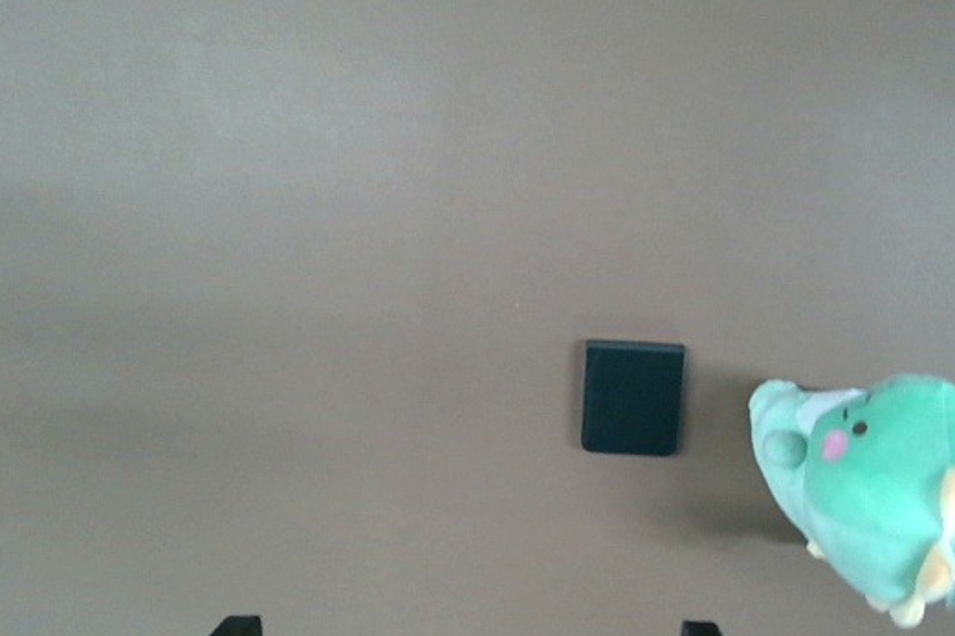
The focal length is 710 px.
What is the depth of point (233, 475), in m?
0.577
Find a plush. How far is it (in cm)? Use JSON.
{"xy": [893, 477], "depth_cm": 35.5}
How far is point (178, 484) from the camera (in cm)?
58.4
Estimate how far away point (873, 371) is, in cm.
51.2
